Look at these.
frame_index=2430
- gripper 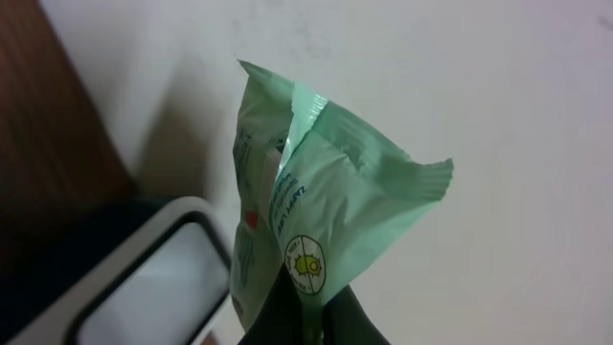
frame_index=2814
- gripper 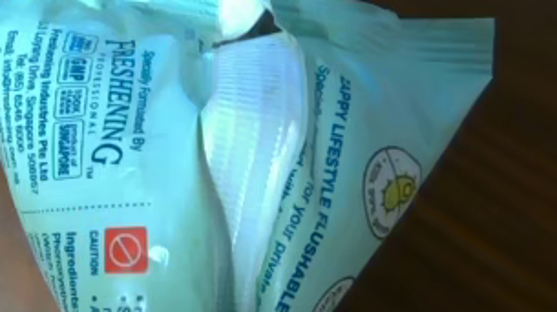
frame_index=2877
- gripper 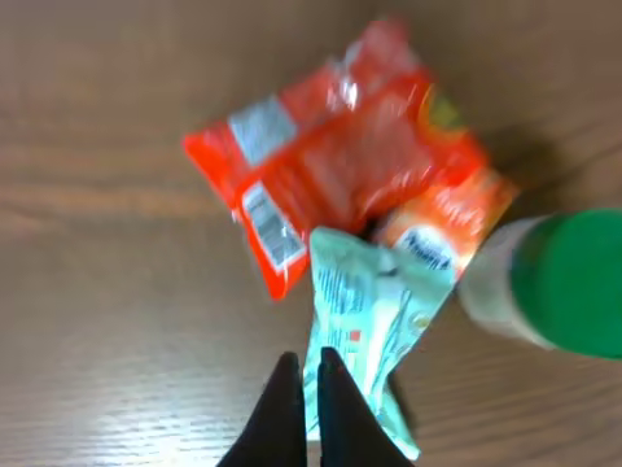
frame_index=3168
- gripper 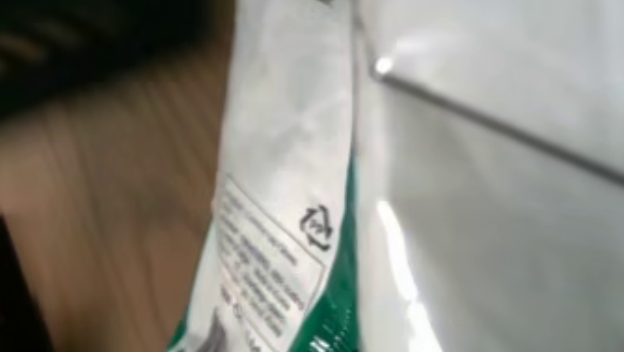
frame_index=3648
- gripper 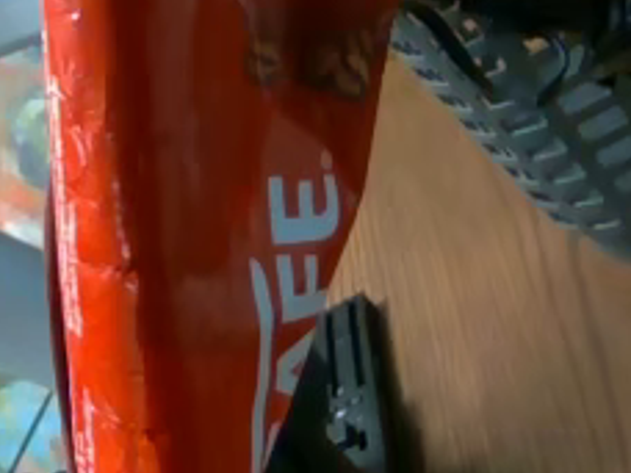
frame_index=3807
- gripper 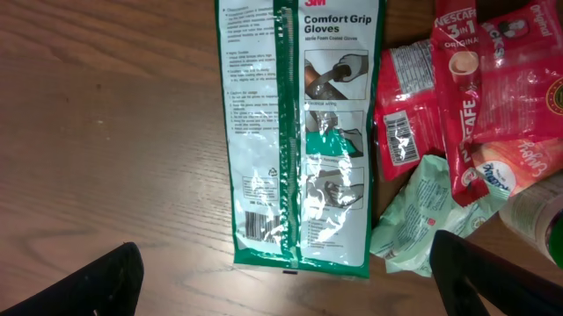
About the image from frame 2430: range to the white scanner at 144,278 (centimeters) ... 15.2
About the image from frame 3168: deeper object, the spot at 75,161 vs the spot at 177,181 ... spot at 75,161
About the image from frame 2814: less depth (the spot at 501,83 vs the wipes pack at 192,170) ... wipes pack at 192,170
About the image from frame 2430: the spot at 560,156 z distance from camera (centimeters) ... 16.8
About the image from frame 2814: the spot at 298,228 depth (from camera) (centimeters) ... 8.3
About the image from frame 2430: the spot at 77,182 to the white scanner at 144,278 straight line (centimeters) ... 9.5
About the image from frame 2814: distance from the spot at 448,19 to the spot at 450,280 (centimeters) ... 5.8
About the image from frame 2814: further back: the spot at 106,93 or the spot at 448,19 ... spot at 448,19
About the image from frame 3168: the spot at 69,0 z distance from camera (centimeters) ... 8.2
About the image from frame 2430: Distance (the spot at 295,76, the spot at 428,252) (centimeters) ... 15.1
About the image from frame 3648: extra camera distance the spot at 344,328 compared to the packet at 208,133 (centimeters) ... 61.8
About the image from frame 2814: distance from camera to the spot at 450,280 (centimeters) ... 13.5
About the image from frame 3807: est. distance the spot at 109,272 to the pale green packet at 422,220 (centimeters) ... 22.8
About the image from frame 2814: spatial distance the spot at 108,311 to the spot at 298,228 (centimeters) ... 2.8
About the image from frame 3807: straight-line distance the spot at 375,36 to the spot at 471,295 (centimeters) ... 18.9
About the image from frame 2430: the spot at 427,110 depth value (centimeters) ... 17.2
